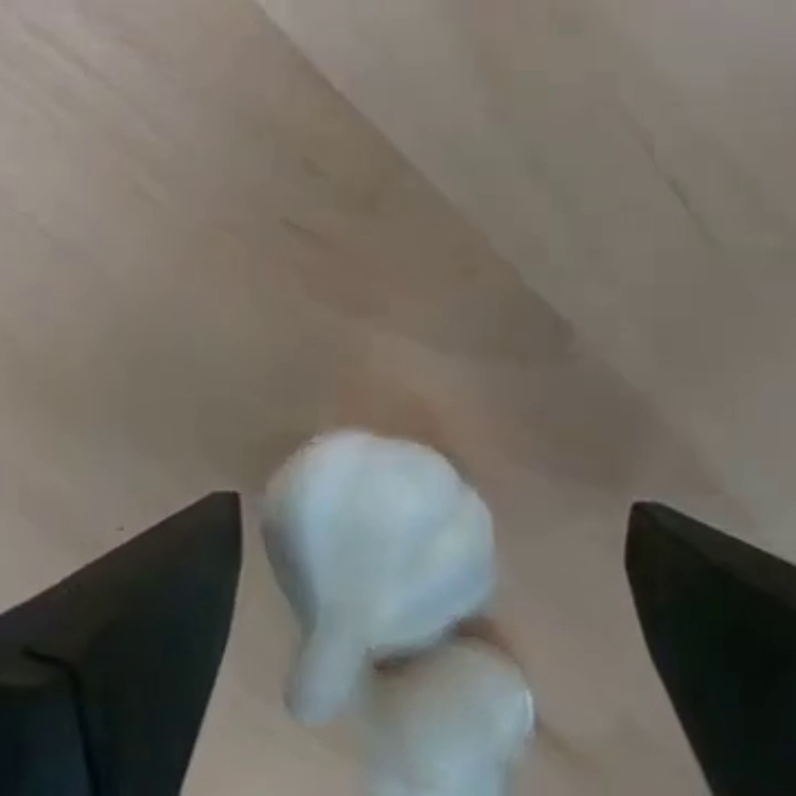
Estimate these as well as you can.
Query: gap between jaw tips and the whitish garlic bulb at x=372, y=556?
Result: 1.4 cm
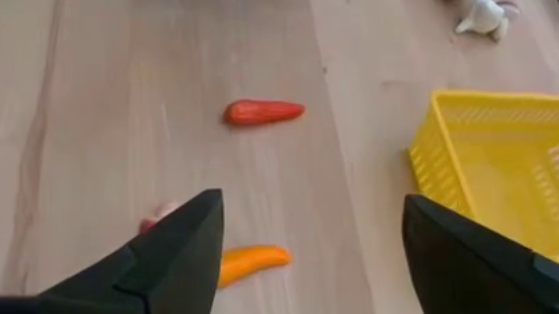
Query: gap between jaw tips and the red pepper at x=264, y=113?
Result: 18.6 cm
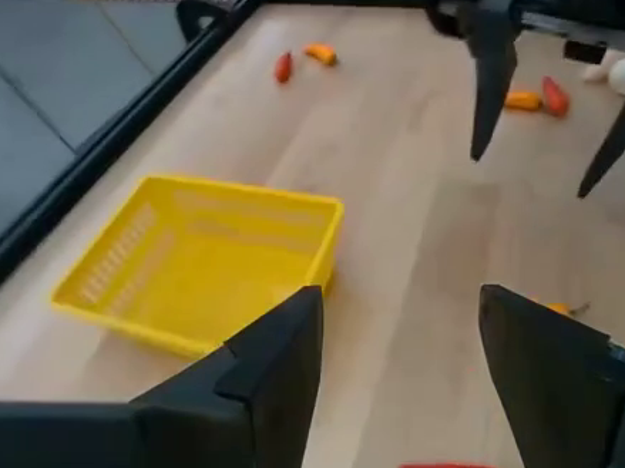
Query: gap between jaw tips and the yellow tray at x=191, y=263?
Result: 26.7 cm
